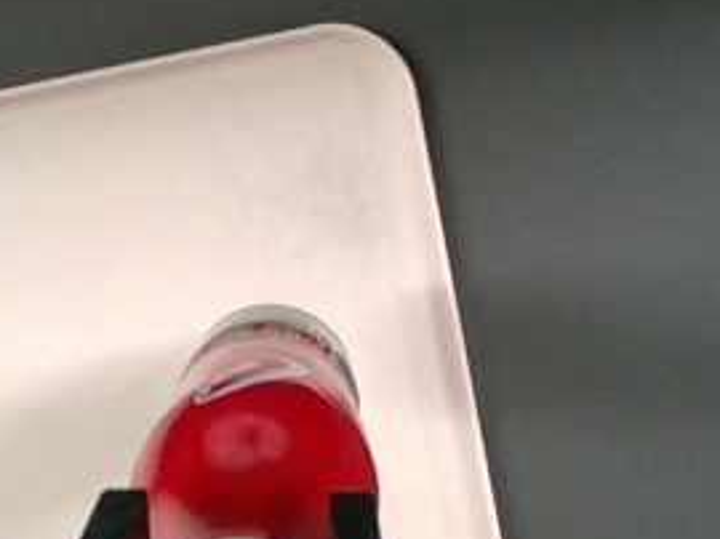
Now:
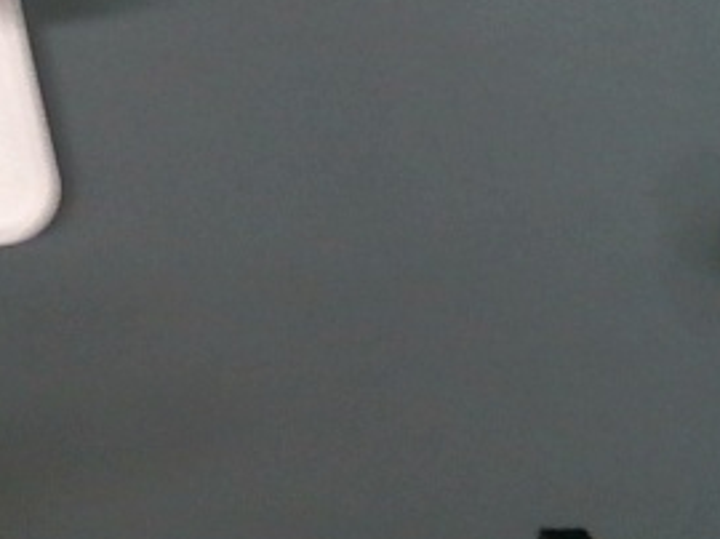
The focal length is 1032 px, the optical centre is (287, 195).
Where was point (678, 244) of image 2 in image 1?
out of view
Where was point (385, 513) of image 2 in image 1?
out of view
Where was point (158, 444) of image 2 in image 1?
out of view
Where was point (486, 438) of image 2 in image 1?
out of view
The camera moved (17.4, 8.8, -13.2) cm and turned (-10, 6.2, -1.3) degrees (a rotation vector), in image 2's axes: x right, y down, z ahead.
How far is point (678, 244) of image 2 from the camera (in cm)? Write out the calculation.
Same point in image 1: out of view, so can't triangulate
Estimated depth: about 62.7 cm
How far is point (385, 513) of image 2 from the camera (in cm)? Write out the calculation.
Same point in image 1: out of view, so can't triangulate
Estimated depth: about 65.6 cm
